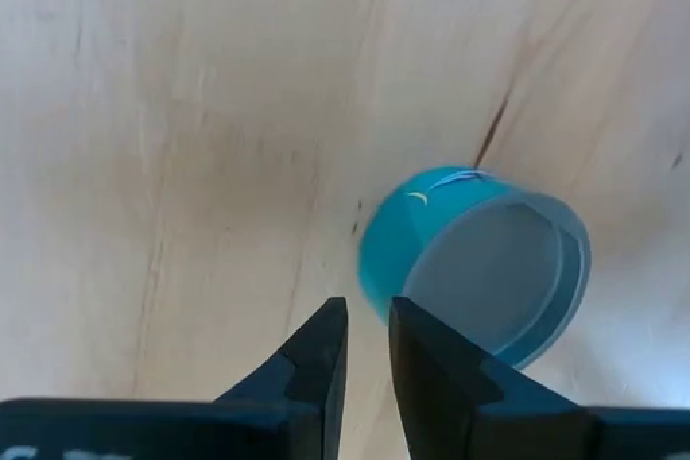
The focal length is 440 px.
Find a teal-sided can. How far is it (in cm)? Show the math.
Position in the image: (477, 278)
Edges: (369, 222), (581, 299)
Apparent span = √((581 - 369)² + (299 - 222)²) = 226 px
Physical span ≈ 7.1 cm
Distance from the camera = focal length · physical span / apparent span = 440 · 7.1 / 226 = 13.8 cm
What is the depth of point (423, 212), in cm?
12.4
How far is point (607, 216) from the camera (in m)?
0.171
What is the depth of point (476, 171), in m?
0.141
